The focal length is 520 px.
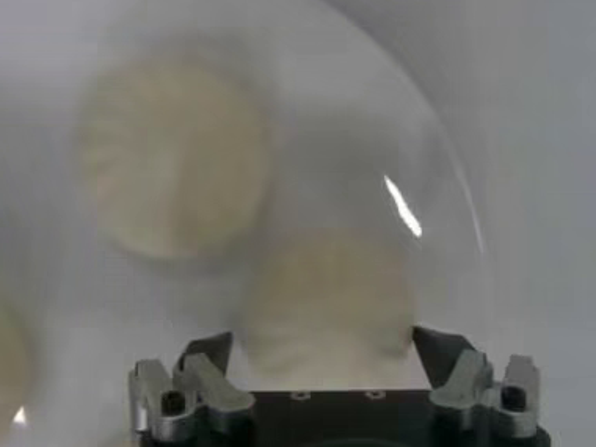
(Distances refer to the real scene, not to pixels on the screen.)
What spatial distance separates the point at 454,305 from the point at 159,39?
18.3cm

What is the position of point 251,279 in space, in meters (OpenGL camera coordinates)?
(-0.021, -0.025, -0.230)

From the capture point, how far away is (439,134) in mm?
241

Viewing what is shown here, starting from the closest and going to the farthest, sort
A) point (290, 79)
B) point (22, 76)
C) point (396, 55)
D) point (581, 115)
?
1. point (22, 76)
2. point (290, 79)
3. point (396, 55)
4. point (581, 115)

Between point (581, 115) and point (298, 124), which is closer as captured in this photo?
point (298, 124)

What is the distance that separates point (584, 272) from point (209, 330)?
0.691 ft

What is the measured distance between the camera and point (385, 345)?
0.24 metres

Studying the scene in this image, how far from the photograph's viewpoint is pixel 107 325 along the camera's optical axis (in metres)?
0.22

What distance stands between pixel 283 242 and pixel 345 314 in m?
0.04

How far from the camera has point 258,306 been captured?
0.796ft

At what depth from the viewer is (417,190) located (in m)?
0.25

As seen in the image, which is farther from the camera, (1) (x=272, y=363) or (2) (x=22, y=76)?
(1) (x=272, y=363)

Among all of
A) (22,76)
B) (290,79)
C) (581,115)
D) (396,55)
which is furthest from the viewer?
(581,115)

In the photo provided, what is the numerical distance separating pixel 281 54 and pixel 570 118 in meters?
0.17

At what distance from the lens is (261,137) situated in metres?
0.23

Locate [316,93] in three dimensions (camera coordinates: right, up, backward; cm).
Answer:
(0.8, 5.9, -23.4)

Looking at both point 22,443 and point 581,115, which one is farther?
point 581,115

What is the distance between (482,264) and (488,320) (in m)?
0.03

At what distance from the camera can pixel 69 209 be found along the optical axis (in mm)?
213

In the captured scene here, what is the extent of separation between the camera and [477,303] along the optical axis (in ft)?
0.85

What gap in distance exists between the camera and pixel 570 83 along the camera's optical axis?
0.942ft

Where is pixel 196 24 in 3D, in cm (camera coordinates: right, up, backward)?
(-4.2, 8.3, -21.7)

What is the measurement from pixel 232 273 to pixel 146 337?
0.150 feet
